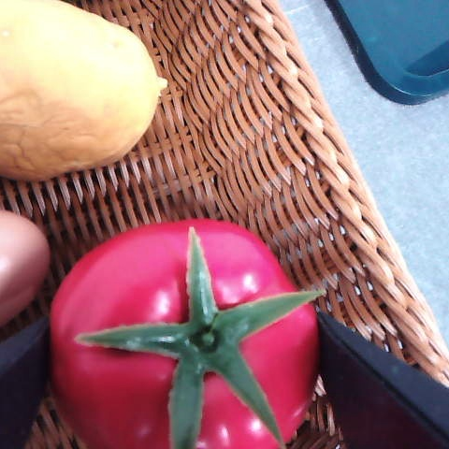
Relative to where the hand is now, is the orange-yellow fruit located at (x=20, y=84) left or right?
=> left
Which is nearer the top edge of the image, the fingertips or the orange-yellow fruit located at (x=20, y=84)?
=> the orange-yellow fruit located at (x=20, y=84)
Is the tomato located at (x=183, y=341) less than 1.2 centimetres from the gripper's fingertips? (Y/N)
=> N
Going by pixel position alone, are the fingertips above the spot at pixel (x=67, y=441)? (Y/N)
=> Y
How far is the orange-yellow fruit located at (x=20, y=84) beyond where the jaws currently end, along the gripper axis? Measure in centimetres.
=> 3.5
